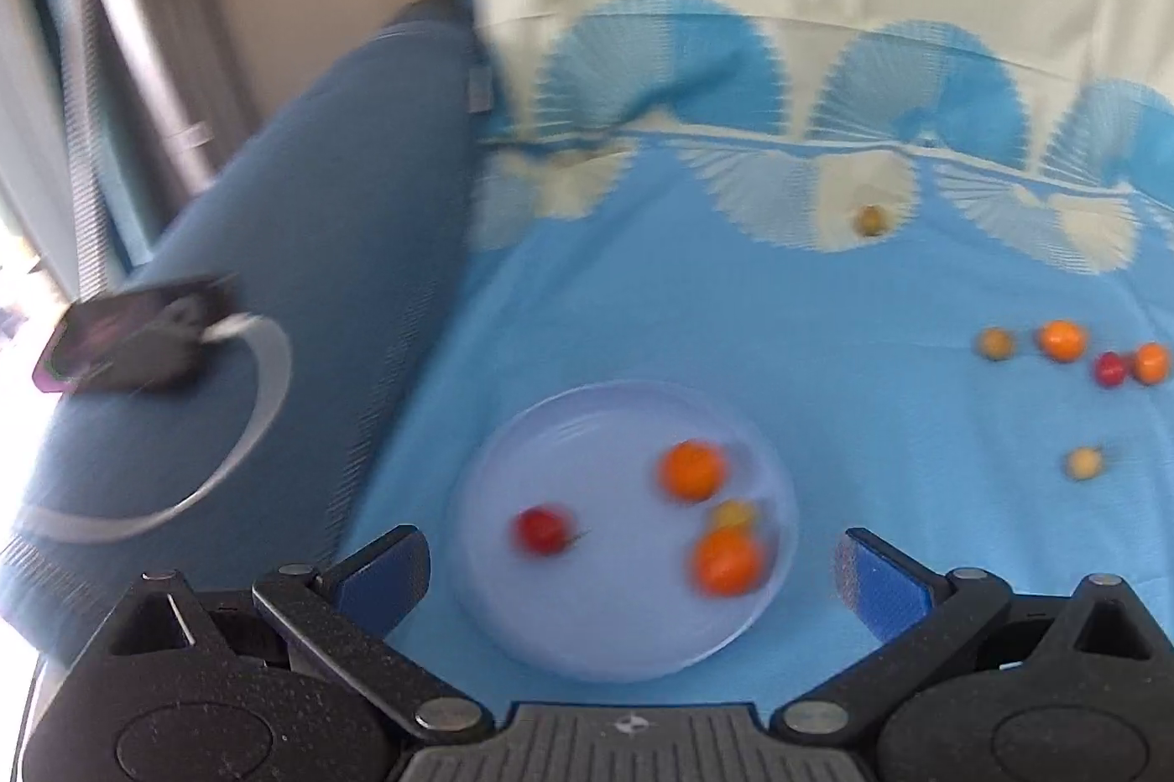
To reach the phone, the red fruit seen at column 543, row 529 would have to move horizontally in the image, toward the left.
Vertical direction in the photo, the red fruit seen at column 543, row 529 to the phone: up.
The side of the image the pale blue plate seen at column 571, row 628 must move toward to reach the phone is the left.
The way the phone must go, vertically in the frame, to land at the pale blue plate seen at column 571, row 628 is down.
